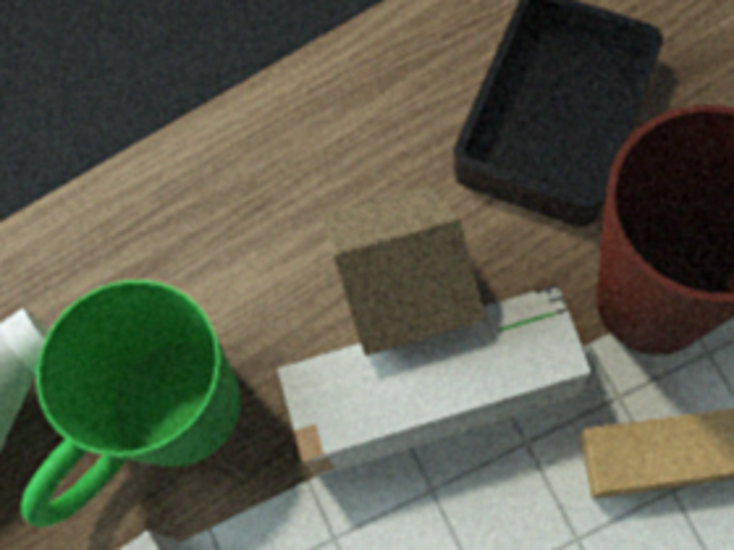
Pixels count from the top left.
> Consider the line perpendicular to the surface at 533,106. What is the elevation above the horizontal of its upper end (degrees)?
around 90 deg
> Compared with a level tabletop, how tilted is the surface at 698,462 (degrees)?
around 1 deg
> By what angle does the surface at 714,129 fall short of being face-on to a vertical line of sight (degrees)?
around 84 deg
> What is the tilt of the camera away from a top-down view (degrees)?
around 22 deg
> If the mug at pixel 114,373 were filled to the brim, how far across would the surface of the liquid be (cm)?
around 7.3 cm
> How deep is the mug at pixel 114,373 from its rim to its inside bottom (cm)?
around 6.8 cm
